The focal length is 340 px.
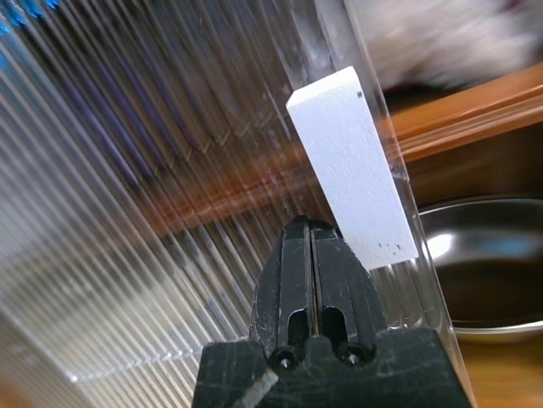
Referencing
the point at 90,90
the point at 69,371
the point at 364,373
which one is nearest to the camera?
the point at 364,373

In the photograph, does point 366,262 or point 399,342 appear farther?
point 366,262

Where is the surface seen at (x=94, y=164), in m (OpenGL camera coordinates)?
(-0.075, 0.017, -0.143)

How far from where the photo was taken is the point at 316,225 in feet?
0.339

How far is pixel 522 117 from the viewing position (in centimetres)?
18.9

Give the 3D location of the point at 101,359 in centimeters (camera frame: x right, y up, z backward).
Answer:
(-10.4, -9.7, -20.4)

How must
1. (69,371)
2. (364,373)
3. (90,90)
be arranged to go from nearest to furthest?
(364,373)
(90,90)
(69,371)

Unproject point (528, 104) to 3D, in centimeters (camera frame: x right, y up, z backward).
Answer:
(14.6, 5.6, -18.5)

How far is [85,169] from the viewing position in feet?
0.478

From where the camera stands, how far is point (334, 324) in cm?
7.2

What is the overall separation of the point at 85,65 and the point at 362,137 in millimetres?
103

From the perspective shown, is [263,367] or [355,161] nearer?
[263,367]

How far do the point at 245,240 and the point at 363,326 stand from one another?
0.075m

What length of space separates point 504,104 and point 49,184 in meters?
0.245

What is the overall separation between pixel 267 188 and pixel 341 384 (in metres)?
0.078

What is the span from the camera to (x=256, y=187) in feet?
0.412

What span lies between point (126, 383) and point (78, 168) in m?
0.145

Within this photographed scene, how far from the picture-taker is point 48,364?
0.719ft

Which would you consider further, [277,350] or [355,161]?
[355,161]

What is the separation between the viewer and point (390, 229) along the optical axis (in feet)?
0.328

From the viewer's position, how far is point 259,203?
0.128m

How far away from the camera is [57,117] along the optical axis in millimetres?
135
